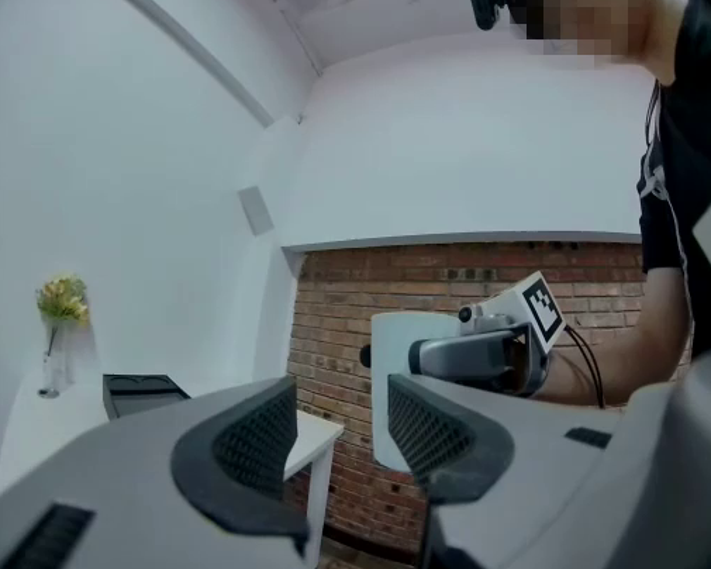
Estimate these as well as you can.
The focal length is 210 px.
- sensor-to-pixel column 534, row 316 distance: 0.157 metres
- 3D dist pixel column 282, row 199 to pixel column 517, row 161: 1.047 metres
- camera proximity pixel column 517, row 161 vs pixel column 271, row 221: pixel column 517, row 161
- pixel column 161, row 157 depth: 0.533 metres
- camera range to pixel column 325, row 241: 0.875 metres
- pixel column 272, row 264 depth estimate: 0.925 metres
- depth of pixel column 282, row 199: 0.962 metres
- Distance (pixel column 534, row 316, pixel column 272, row 264): 0.945 metres
